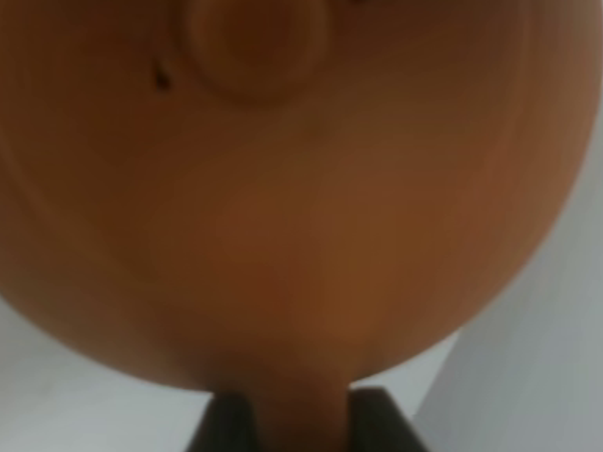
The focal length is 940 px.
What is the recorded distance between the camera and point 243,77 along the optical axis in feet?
0.574

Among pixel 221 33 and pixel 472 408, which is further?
pixel 472 408

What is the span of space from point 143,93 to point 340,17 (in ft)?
0.132

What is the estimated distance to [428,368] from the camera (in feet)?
1.412

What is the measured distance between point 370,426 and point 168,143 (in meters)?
0.083

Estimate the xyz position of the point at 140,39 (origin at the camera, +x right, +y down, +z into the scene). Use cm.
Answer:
(-2.9, -3.3, 16.6)

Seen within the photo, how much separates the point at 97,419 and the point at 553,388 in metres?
0.261

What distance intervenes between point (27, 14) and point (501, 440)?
37.1cm

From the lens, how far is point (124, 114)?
16.8cm

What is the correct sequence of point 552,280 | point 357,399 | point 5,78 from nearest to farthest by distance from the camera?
1. point 357,399
2. point 5,78
3. point 552,280

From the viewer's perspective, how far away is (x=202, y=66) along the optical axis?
0.172m

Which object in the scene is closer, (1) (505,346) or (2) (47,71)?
(2) (47,71)

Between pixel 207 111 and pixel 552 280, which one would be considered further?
pixel 552 280

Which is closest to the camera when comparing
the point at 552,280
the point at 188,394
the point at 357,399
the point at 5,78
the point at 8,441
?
the point at 357,399

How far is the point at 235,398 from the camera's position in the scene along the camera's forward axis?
0.113 m

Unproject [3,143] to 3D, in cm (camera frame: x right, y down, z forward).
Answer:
(-5.2, -1.5, 16.4)

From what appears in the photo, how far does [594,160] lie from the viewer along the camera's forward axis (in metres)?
0.457

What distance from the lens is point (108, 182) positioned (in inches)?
6.66

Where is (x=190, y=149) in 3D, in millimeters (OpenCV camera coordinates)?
(-20, -14, 172)

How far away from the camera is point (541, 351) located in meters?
0.463

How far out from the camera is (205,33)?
0.559 feet

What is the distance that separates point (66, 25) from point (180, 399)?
0.161m
